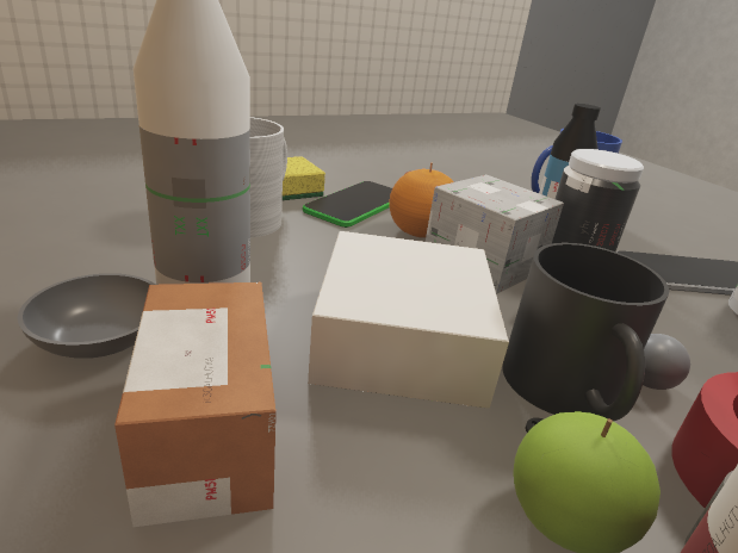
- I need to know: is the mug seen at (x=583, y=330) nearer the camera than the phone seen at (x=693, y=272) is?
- yes
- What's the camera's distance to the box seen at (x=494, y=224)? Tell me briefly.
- The camera is separated from the box seen at (x=494, y=224) by 0.490 meters.
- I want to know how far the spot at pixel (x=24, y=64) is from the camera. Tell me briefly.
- The range from the camera to the spot at pixel (x=24, y=64) is 0.829 meters.
